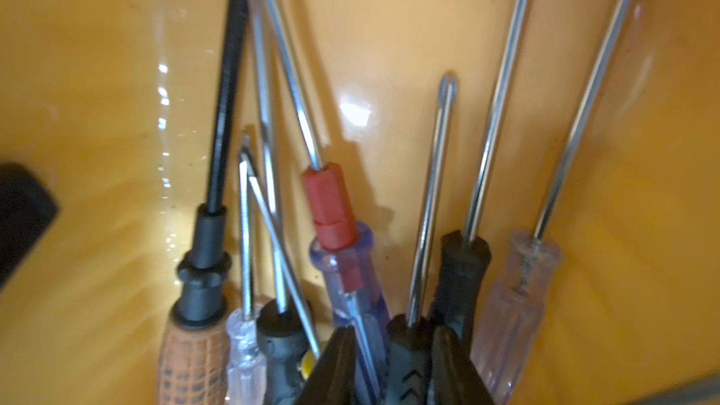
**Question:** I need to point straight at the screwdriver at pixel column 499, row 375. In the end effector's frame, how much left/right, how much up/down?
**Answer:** Right 4.2cm, down 3.0cm.

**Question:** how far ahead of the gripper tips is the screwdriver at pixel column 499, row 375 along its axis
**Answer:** Roughly 1.0cm.

